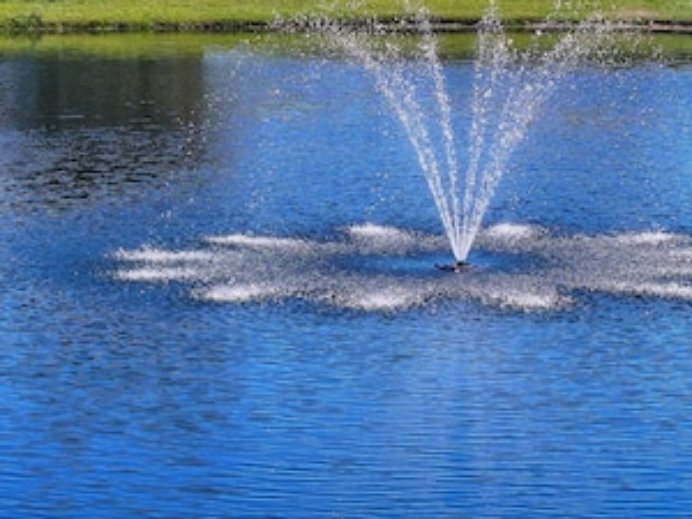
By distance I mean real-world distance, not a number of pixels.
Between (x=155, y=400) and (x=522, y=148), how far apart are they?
65.5 feet

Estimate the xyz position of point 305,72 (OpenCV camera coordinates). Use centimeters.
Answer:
(-109, -505, 5639)

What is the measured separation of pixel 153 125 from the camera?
45226 millimetres

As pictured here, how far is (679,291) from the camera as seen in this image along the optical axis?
89.7 ft

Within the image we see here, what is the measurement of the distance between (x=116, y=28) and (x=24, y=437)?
4977 cm

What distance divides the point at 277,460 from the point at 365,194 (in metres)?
15.5

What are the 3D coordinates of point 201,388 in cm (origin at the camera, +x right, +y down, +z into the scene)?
(-155, 139, 2266)

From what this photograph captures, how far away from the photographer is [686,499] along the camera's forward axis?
18667mm

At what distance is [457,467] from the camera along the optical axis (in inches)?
776

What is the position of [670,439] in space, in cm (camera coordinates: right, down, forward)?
(320, 178, 2054)

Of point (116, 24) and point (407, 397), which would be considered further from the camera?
point (116, 24)

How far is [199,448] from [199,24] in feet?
165

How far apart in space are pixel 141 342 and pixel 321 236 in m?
6.92

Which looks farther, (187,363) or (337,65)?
(337,65)

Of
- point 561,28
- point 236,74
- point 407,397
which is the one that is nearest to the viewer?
point 407,397

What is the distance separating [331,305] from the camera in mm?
26494

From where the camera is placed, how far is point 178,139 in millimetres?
42880

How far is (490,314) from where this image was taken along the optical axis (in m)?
25.9

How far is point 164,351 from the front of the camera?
2437cm

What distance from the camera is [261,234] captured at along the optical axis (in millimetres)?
31645

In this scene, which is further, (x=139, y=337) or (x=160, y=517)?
(x=139, y=337)

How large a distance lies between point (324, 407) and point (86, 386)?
112 inches

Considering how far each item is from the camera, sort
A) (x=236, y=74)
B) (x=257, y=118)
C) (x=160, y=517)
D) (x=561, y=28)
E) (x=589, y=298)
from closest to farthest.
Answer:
(x=160, y=517)
(x=589, y=298)
(x=257, y=118)
(x=236, y=74)
(x=561, y=28)
